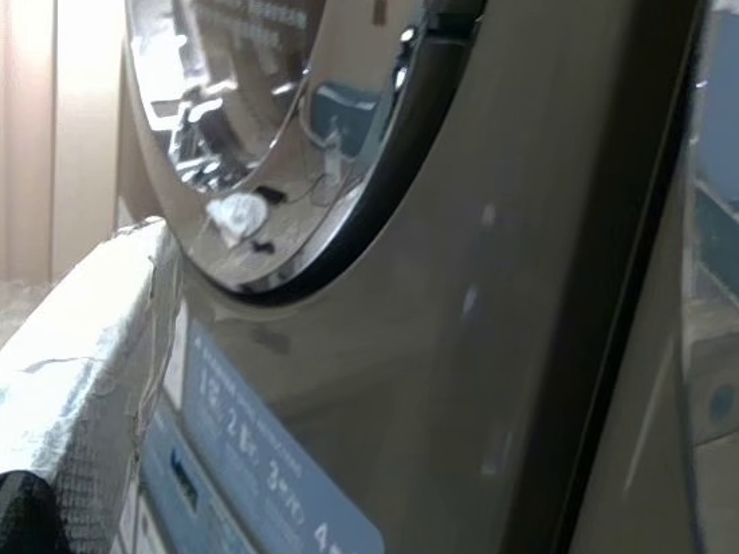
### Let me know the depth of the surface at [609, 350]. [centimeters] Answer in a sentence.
From where the picture was taken, the surface at [609, 350] is about 37.0 cm away.

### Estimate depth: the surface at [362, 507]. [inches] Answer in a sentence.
Along the camera's viewing axis, the surface at [362, 507] is 18.2 in out.

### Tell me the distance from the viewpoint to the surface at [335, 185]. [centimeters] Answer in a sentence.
Along the camera's viewing axis, the surface at [335, 185] is 45.8 cm out.

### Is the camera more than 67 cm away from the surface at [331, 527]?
no

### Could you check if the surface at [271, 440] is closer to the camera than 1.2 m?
yes

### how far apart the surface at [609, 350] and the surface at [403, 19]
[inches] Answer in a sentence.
The segment joining the surface at [609, 350] and the surface at [403, 19] has a length of 6.8 in.

